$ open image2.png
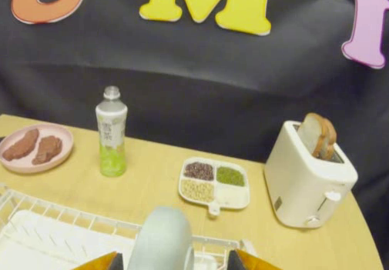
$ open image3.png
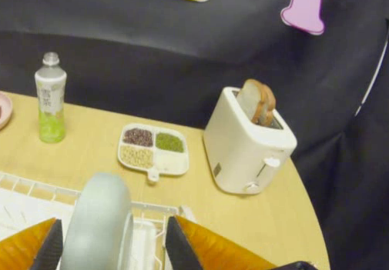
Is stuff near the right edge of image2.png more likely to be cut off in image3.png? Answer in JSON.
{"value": "no"}
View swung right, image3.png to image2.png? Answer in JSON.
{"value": "no"}
